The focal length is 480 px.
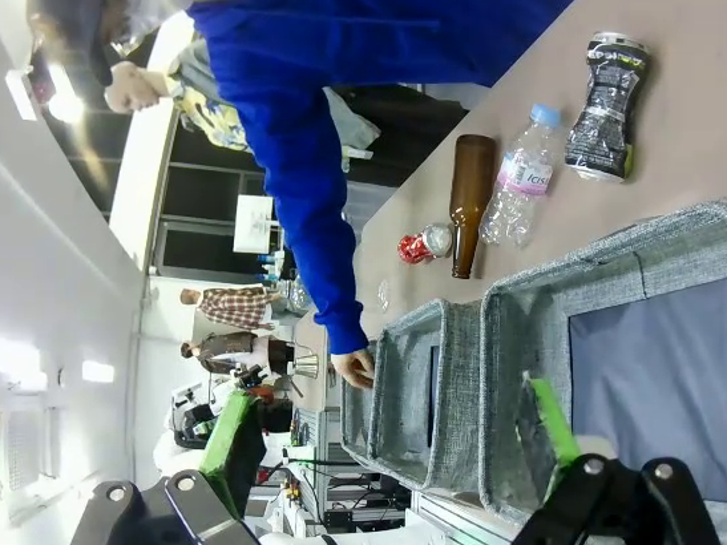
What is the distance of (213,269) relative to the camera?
5812 mm

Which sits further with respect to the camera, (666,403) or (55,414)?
(55,414)

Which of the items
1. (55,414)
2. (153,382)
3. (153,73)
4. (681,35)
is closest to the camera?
(681,35)

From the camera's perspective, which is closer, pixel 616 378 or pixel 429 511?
pixel 616 378

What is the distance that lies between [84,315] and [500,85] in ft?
13.14

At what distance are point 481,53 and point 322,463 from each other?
6.089 ft

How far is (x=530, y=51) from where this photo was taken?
0.54 metres

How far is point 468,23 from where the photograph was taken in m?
0.56

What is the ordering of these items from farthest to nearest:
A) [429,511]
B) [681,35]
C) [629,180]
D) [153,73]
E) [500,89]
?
[153,73], [429,511], [500,89], [629,180], [681,35]

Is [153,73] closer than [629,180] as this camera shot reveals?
No

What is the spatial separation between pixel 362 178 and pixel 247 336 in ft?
12.48

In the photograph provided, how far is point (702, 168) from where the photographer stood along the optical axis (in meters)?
0.30

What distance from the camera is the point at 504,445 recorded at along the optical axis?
1.413ft

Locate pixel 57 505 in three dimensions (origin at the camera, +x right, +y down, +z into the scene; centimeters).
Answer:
(-221.7, 168.5, 270.4)

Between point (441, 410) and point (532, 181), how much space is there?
26.0 cm

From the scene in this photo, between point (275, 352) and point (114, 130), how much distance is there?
3294 millimetres

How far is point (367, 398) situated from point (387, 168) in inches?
28.99

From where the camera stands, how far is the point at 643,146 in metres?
0.36

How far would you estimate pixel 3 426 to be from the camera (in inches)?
84.41

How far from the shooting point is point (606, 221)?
40.9 centimetres

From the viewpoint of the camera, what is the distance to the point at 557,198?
0.49 meters

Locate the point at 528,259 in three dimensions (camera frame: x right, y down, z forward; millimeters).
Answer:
(190, -14, 535)

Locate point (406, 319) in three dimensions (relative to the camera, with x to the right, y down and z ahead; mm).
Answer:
(60, 66, 674)
